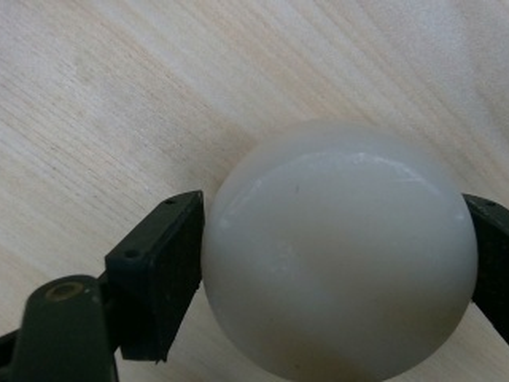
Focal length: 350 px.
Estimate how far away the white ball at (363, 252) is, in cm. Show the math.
Physical span ≈ 6.2 cm
Endpoints: (204, 252), (476, 252)
Apparent span = 476 - 204 = 272 px
Depth = focal length × physical span / apparent span = 350 × 6.2 / 272 = 8.0 cm
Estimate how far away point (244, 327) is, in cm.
8.1
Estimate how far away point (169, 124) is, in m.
0.107
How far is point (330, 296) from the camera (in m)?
0.077
